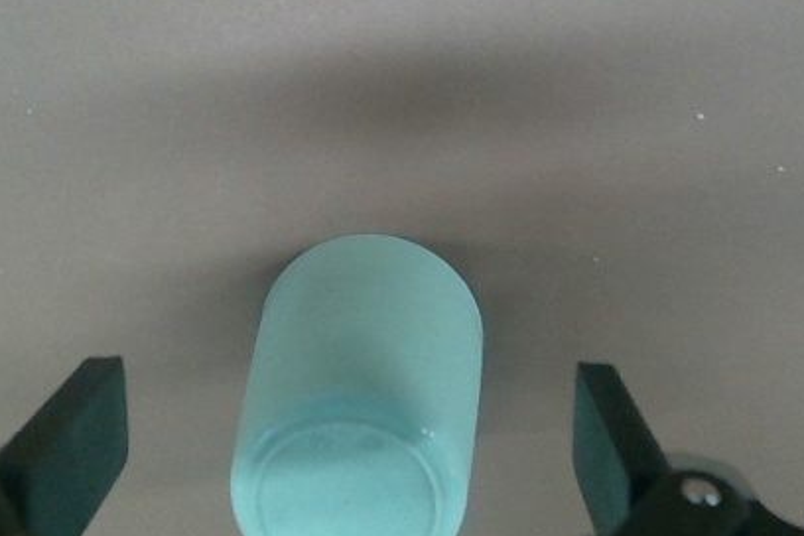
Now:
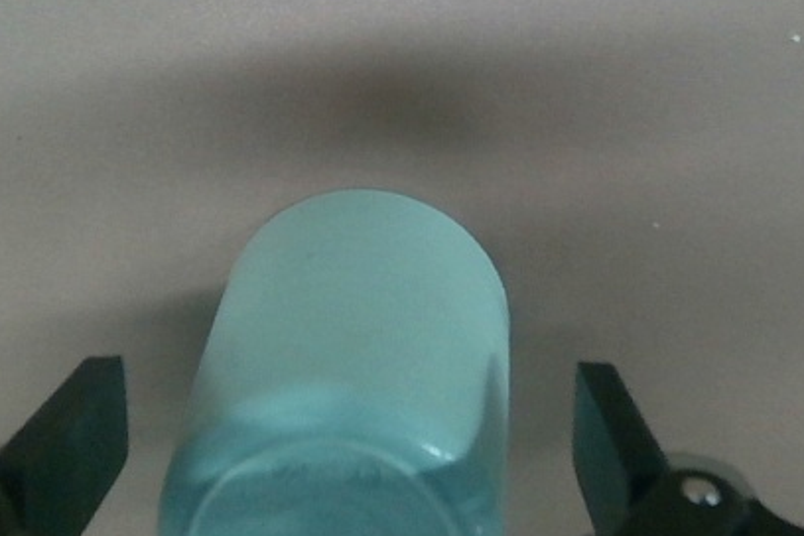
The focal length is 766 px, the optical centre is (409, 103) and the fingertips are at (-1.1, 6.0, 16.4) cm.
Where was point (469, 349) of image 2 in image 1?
[453, 361]
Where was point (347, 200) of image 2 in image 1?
[358, 243]
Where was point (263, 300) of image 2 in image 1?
[299, 325]
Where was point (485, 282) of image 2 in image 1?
[465, 309]
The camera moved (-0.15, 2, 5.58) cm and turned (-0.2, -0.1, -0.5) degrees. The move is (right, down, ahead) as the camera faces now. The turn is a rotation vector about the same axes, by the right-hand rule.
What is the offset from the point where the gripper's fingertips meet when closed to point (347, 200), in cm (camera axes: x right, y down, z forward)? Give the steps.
Same point in image 1: (358, 243)
Lens distortion: small
Corrected for the turn = (358, 243) rotated by (0.2, 0.1, 0.5) degrees = (358, 240)
Disparity in y = 240 − 200 = 40 px
Pixels from centre = 240 − 103 = 137 px
Depth = (focal length × move down − pixels from centre × move ahead) ÷ disparity = (766 × 2 − 137 × 5.58) ÷ 40 = (1532 − 764.46) ÷ 40 = 767.54 ÷ 40 = 19.2 cm
Right of the camera = (x − centre x) × depth ÷ focal length = (347 − 409) × 19.2 ÷ 766 = -1.6 cm
Down from the camera = (y − centre y) × depth ÷ focal length = (200 − 103) × 19.2 ÷ 766 = 2.4 cm
Offset = (right, down, depth) − fingertips = (-1.6, 2.4, 19.2) − (-1.1, 6.0, 16.4) = (-0.5, -3.6, 2.8) cm
Between the fingers? no
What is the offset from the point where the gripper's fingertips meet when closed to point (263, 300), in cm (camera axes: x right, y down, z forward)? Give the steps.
Same point in image 1: (299, 325)
Lens distortion: small
Corrected for the turn = (299, 325) rotated by (0.2, 0.1, 0.5) degrees = (299, 321)
Disparity in x = 299 − 263 = 36 px
Pixels from centre = 299 − 409 = -110 px
Depth = (focal length × move right − pixels from centre × move ahead) ÷ disparity = (766 × (-0.15) − (-110) × 5.58) ÷ 36 = (-114.9 − (-613.8)) ÷ 36 = 498.9 ÷ 36 = 13.9 cm
Right of the camera = (x − centre x) × depth ÷ focal length = (263 − 409) × 13.9 ÷ 766 = -2.6 cm
Down from the camera = (y − centre y) × depth ÷ focal length = (300 − 103) × 13.9 ÷ 766 = 3.6 cm
Offset = (right, down, depth) − fingertips = (-2.6, 3.6, 13.9) − (-1.1, 6.0, 16.4) = (-1.5, -2.4, -2.5) cm
Between the fingers? no
